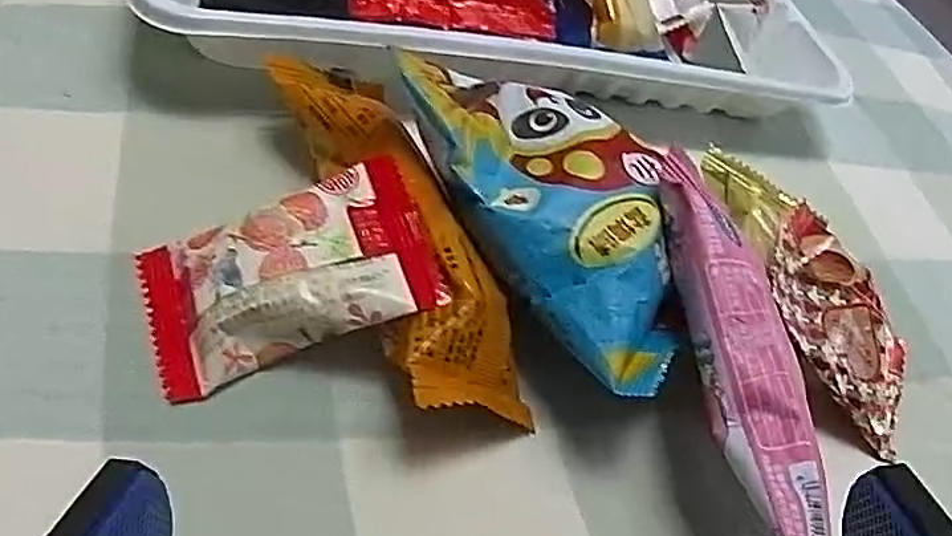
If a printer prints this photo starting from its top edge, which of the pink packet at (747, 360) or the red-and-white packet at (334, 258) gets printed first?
the red-and-white packet
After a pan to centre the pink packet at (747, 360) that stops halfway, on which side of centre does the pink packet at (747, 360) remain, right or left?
right
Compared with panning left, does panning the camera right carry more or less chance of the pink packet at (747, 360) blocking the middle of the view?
more
